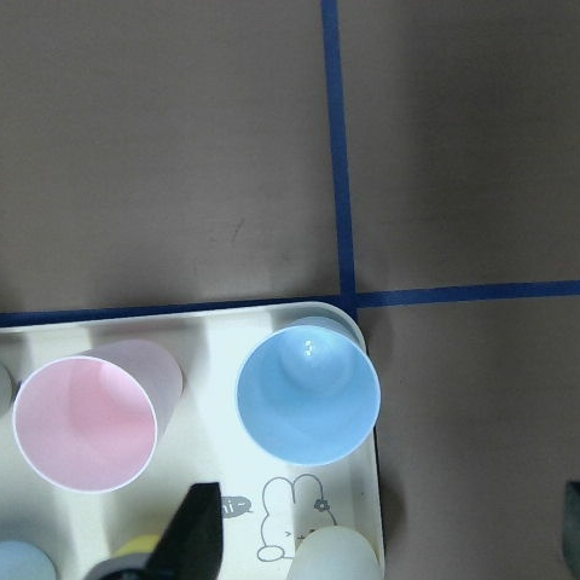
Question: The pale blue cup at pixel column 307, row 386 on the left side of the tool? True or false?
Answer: True

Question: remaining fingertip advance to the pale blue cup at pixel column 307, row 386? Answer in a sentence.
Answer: Counting only the direction the gripper points, the pale blue cup at pixel column 307, row 386 is ahead of the jaw tips by 21.8 cm.

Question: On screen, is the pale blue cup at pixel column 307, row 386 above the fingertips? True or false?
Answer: True.

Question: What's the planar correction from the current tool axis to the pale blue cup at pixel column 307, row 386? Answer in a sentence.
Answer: Aligning the claw with the pale blue cup at pixel column 307, row 386 in gripper coordinates takes 4.6 cm left and 3.1 cm down.

